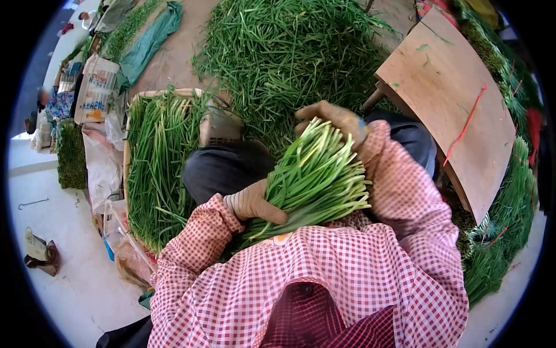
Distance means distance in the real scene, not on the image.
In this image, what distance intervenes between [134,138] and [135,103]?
15.5 cm

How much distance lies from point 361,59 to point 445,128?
53.2cm

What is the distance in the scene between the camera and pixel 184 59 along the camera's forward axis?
0.834m

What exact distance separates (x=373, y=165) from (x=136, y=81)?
1643 mm

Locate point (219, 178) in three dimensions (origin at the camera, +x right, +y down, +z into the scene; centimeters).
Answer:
(-13.7, 2.0, 38.7)

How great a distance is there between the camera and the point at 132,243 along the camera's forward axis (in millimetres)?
650

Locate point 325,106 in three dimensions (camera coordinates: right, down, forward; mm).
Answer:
(69, -96, 254)

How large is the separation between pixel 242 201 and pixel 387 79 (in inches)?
15.86

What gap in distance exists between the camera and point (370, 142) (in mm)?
250

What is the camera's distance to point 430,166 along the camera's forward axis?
0.270 metres

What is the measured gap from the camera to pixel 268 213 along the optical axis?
0.947 ft

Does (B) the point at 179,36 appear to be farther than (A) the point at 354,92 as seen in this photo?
Yes

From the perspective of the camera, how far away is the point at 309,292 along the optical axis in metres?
0.163

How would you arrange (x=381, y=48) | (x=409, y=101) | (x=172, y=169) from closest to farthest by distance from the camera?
1. (x=409, y=101)
2. (x=172, y=169)
3. (x=381, y=48)

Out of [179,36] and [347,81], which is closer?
[347,81]

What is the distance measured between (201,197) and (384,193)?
377 mm

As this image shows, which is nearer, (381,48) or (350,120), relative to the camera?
(350,120)

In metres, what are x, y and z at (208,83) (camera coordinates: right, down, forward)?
(-0.386, -0.467, 0.829)

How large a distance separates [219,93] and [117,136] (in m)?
0.886

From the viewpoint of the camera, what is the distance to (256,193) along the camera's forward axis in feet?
1.041

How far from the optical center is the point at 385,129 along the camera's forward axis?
0.829 ft

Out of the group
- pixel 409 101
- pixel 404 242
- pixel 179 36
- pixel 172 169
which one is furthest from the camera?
pixel 179 36

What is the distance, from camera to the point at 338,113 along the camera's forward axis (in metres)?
0.252
